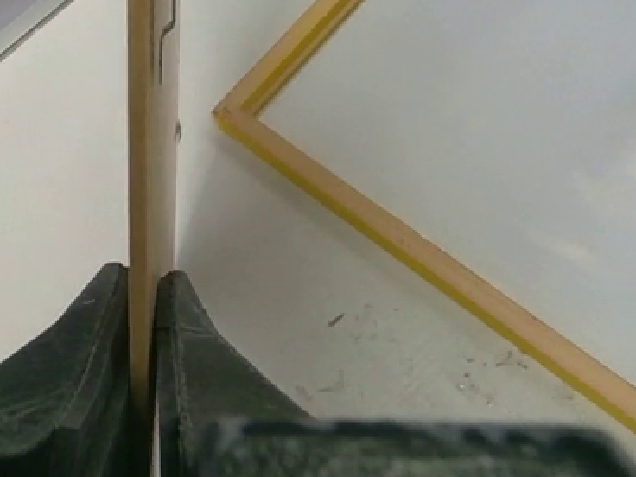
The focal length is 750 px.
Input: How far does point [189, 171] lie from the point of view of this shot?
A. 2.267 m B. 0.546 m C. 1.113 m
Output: B. 0.546 m
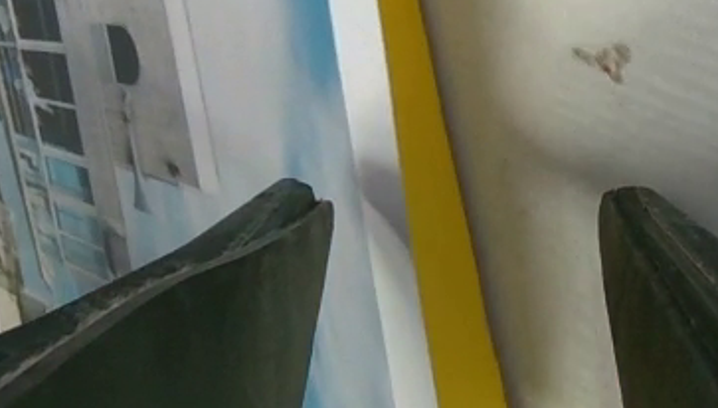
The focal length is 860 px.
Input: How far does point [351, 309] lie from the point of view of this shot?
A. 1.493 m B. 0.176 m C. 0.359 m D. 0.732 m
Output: B. 0.176 m
